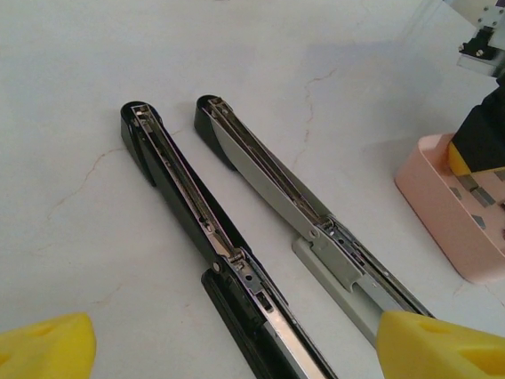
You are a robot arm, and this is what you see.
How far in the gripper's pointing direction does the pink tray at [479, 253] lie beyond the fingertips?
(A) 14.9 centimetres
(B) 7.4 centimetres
(A)
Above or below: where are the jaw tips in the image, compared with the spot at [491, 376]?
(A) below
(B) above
(B)
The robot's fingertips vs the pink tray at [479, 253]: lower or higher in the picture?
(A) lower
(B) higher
(A)
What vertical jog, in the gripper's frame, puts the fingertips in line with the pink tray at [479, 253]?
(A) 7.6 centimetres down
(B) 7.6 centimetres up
(A)
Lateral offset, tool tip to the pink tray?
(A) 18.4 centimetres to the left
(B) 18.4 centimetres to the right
(B)
